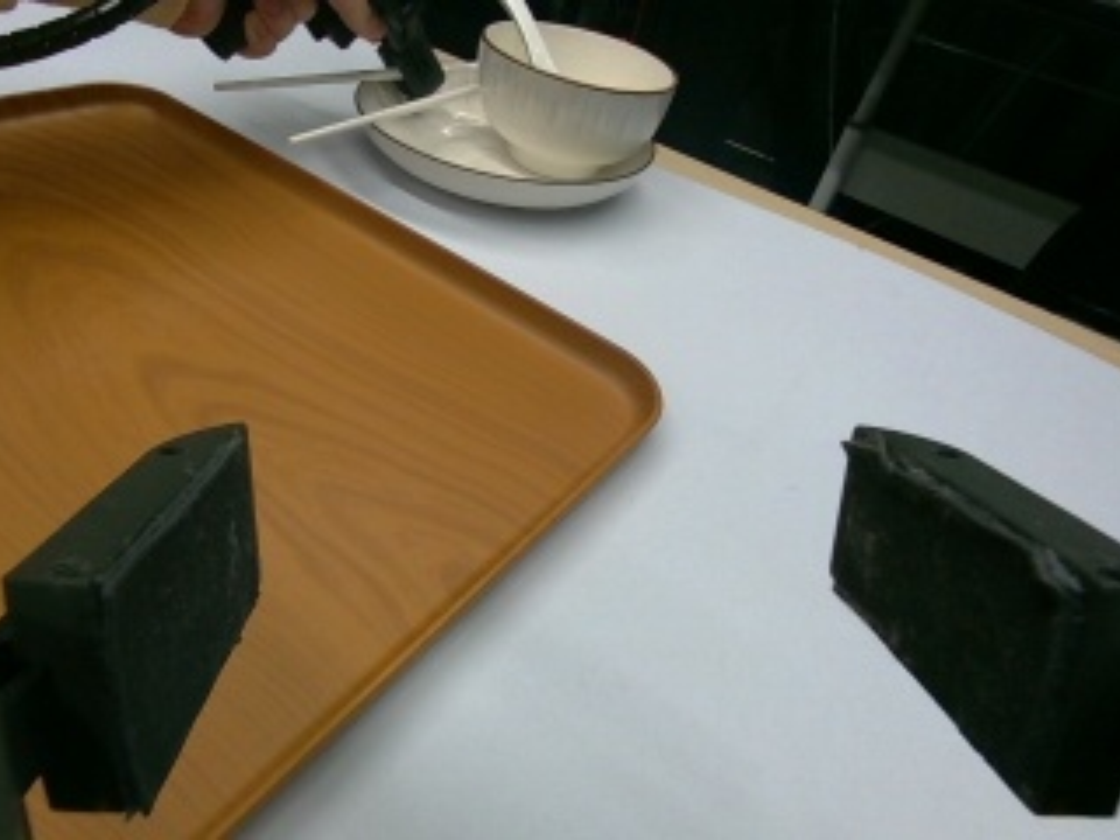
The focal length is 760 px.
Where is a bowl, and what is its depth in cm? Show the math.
Pixel: (579, 113)
Endpoints: (482, 96), (667, 108)
Size in the image = sqrt((667 - 482)^2 + (108 - 96)^2) = 185 px
Physical size ≈ 10.1 cm
Depth = focal length * physical size / size in the image = 760 * 10.1 / 185 = 41.5 cm
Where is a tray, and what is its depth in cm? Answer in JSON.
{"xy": [57, 281], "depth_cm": 30.5}
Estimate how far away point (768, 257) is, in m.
0.440
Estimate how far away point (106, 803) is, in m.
0.068
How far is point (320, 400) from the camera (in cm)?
27.8
